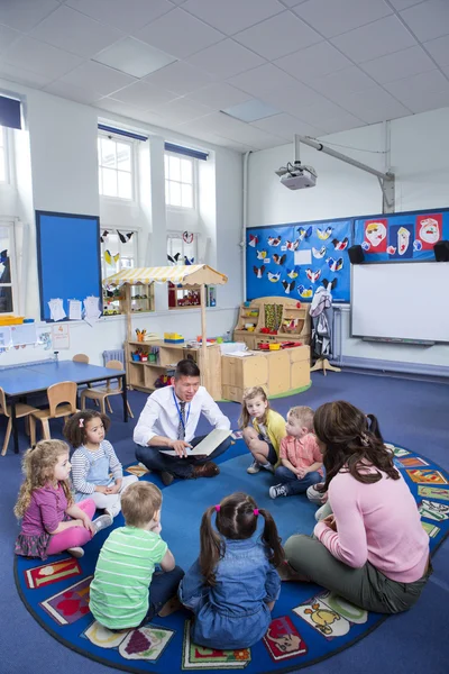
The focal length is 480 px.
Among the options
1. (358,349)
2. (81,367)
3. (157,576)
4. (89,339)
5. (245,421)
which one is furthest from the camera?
(358,349)

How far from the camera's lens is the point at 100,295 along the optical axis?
21.6 ft

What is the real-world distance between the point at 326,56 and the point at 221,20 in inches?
52.2

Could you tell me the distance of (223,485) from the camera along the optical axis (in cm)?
348

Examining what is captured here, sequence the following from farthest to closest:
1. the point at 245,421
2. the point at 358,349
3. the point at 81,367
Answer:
the point at 358,349
the point at 81,367
the point at 245,421

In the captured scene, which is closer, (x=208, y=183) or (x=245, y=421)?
(x=245, y=421)

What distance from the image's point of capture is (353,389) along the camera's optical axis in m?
6.47

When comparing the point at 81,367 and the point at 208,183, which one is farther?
the point at 208,183

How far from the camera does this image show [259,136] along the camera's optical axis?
7820mm

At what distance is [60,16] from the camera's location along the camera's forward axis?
4199mm

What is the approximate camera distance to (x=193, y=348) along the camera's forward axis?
5.85m

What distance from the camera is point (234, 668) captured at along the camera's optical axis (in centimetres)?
183

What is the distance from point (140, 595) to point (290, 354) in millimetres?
4620

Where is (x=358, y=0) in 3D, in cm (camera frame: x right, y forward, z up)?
(113, 401, 282)

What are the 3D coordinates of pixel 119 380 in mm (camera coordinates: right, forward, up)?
(-1204, 5484, -496)

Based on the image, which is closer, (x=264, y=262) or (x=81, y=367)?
(x=81, y=367)

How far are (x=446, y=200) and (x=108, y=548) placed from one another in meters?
6.56

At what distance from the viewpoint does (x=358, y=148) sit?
7.43m

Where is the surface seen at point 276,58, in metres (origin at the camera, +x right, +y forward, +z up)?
(0.56, 5.11, 2.97)

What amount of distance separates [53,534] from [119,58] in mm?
4737

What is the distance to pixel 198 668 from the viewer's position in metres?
1.83

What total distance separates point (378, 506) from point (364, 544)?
179mm

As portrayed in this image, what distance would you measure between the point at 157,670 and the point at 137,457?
190cm
